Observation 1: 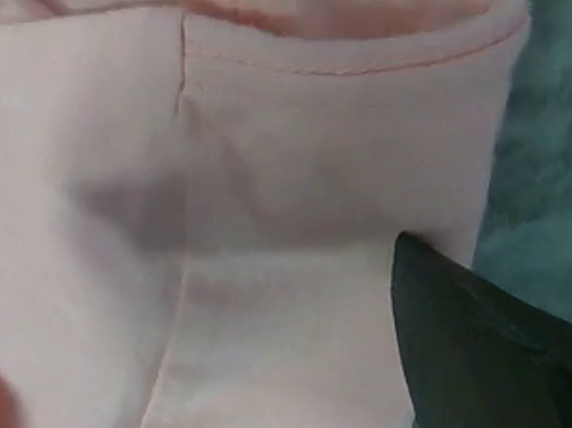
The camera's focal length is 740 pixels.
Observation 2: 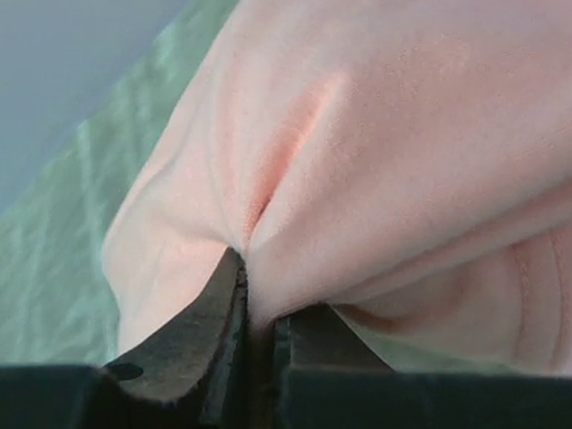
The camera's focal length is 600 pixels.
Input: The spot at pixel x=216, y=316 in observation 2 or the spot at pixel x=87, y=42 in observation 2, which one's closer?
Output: The spot at pixel x=216, y=316 in observation 2
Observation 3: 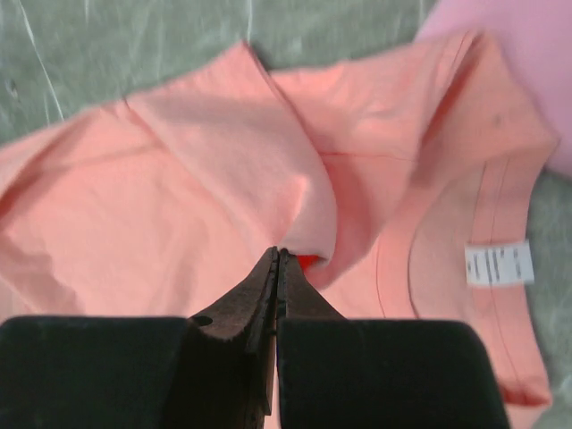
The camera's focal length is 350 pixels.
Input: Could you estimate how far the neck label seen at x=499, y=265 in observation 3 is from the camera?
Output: 21.6 cm
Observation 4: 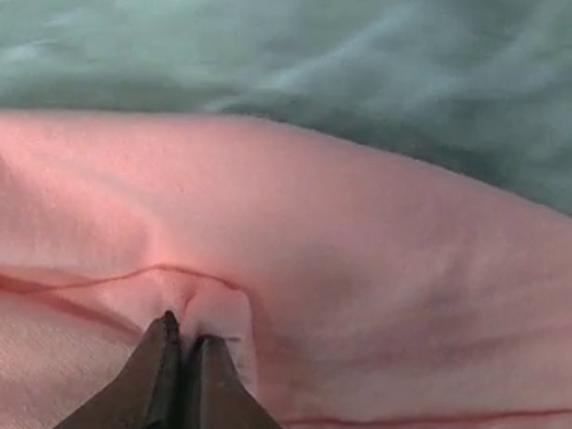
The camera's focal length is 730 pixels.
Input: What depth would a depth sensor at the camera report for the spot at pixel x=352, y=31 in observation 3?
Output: 22.2 cm
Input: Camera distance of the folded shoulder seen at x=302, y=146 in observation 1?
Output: 14.2 cm
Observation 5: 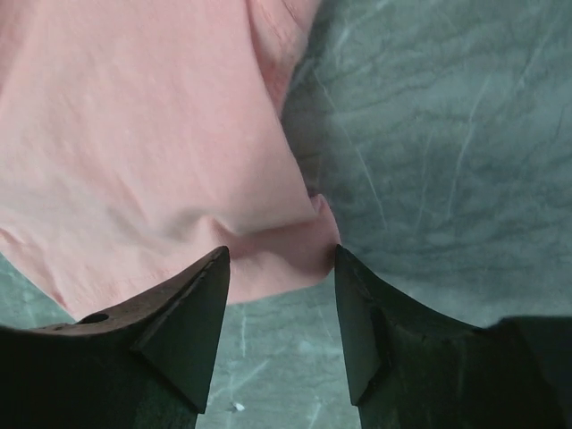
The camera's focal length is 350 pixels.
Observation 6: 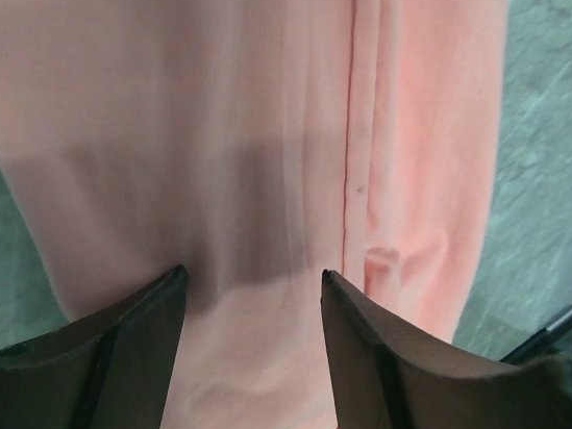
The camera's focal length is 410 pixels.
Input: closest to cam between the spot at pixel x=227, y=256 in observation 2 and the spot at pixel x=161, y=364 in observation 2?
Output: The spot at pixel x=161, y=364 in observation 2
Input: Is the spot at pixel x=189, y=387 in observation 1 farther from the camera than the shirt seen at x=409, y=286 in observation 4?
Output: Yes
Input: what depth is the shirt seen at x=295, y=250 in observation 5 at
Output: 14.7 cm
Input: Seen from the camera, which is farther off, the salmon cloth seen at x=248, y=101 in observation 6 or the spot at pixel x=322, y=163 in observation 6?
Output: The spot at pixel x=322, y=163 in observation 6
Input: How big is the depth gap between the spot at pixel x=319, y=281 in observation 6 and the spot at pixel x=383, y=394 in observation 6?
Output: 11.5 cm
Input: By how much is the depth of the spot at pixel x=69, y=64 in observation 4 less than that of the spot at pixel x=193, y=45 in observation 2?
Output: 19.8 cm
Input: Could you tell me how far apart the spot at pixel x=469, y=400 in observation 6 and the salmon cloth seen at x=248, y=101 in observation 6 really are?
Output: 11.4 cm
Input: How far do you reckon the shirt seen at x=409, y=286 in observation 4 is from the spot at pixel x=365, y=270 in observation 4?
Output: 1.0 cm
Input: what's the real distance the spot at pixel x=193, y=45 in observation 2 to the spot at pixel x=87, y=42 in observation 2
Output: 6.3 cm
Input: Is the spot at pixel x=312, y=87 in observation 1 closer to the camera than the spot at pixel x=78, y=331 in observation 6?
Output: No
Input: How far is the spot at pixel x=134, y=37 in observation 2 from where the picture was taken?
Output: 35.3 cm
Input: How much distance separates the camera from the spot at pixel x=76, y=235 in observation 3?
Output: 32.7 cm
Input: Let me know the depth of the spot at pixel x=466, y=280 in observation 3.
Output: 22.5 cm
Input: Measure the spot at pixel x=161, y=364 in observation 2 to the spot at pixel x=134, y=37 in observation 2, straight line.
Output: 31.1 cm
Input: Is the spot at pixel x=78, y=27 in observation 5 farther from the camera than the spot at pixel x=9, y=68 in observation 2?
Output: No
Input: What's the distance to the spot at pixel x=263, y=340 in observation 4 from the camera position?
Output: 14.9 cm
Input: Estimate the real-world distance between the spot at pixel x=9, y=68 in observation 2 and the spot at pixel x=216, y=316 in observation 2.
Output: 29.7 cm
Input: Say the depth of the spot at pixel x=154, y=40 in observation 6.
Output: 11.5 cm
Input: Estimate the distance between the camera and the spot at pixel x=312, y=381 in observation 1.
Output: 16.9 cm
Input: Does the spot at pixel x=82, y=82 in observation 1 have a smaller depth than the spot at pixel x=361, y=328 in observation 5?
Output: No
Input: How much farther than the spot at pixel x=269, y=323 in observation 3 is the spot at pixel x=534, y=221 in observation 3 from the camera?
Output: 13.4 cm
